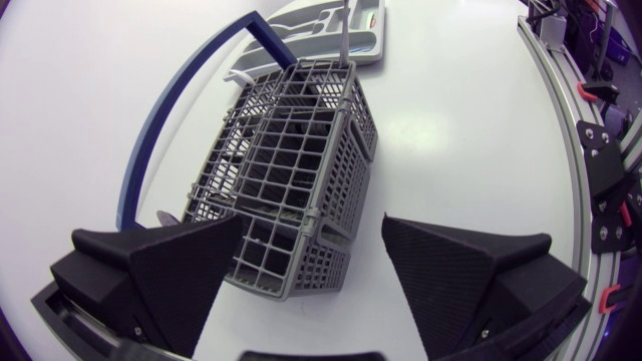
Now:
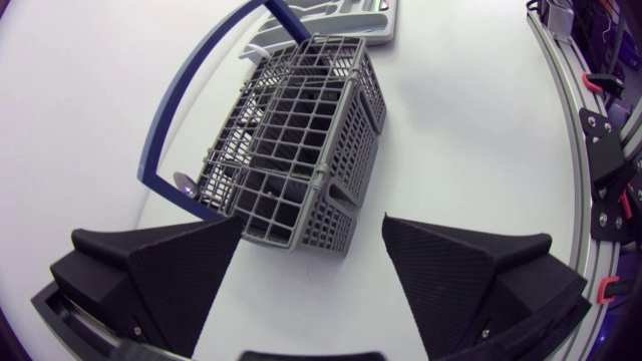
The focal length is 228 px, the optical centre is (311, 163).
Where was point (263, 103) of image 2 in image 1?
[248, 135]
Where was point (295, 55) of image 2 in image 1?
[280, 82]
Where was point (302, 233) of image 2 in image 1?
[294, 280]
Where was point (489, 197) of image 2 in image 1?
[486, 219]
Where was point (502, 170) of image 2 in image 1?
[499, 191]
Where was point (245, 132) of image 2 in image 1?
[230, 166]
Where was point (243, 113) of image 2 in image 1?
[227, 145]
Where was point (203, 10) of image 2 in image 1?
[188, 30]
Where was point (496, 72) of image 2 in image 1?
[488, 87]
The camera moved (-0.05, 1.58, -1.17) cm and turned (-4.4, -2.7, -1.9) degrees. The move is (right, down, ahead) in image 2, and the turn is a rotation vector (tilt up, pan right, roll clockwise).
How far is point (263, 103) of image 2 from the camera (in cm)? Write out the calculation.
Match in image 1: (248, 135)
Lens distortion: small
Corrected for the turn = (248, 135) rotated by (4.4, 2.7, 1.9) degrees = (260, 116)
Disparity in y = 116 − 103 = 13 px
Pixels from centre = 116 − 163 = -47 px
Depth = (focal length × move down − pixels from centre × move ahead) / disparity = (228 × 1.58 − (-47) × (-1.17)) / 13 = (360.24 − 54.99) / 13 = 305.25 / 13 = 23.5 cm
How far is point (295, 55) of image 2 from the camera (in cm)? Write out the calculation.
Match in image 1: (280, 82)
Lens distortion: too large to triangulate
Depth by eye ≈ 22.9 cm
